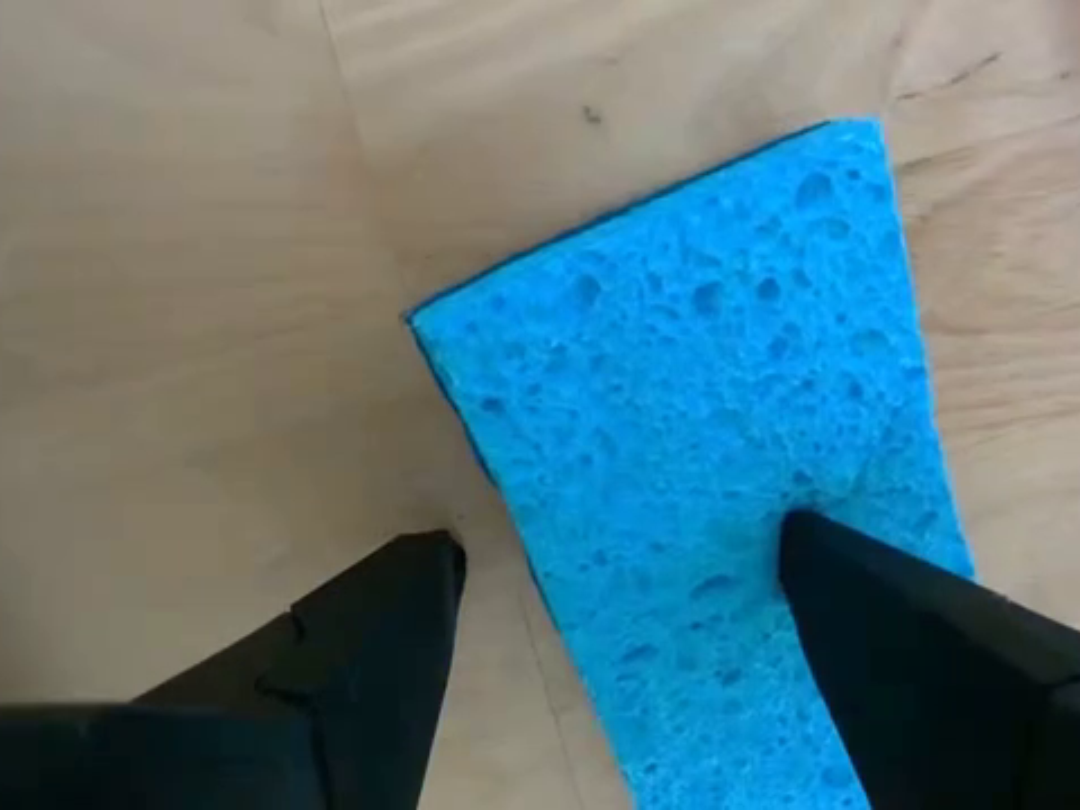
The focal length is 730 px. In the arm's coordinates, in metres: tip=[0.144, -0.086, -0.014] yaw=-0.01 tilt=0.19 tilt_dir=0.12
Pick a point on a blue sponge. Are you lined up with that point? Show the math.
Blue sponge: pixel (709, 428)
Spot straight below the gripper: (615, 539)
Offset right in the picture ≈ 0.011 m
Offset up in the picture ≈ 0.020 m
Picture right, in the arm's axes = (cos(yaw), sin(yaw)) = (cos(-0.01), sin(-0.01)) = (1.000, -0.010)
Picture up, in the arm's axes = (-sin(yaw), cos(yaw)) = (0.010, 1.000)
Move = offset right * picture right + offset up * picture up = 0.011 * (1.000, -0.010) + 0.020 * (0.010, 1.000) = (0.011, 0.020) m
Target = tip + move = (0.144, -0.086) + (0.011, 0.020) = (0.155, -0.066) m
Length of the move = sqrt(0.011^2 + 0.020^2) = 0.023 m
Lined up (within 0.02 m)? 0.023 >= 0.02, so no
